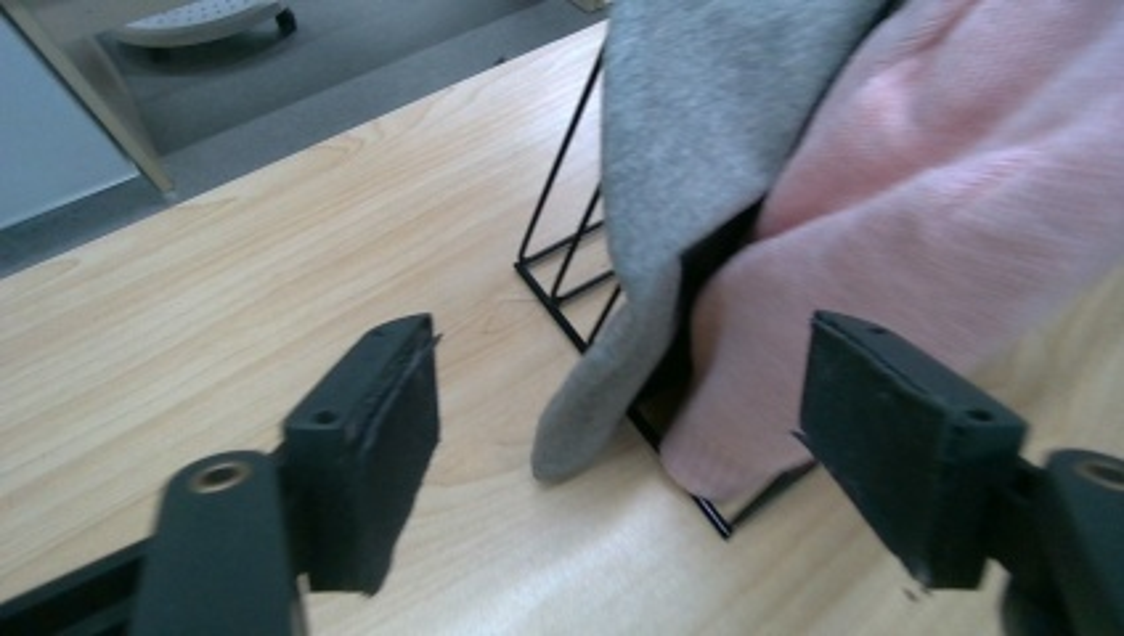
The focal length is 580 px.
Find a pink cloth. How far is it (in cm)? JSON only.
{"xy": [942, 221], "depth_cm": 10.4}
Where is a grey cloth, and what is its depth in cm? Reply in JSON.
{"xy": [725, 67], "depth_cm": 15.1}
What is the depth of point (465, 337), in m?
0.270
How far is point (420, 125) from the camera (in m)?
0.364
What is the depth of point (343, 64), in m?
1.447
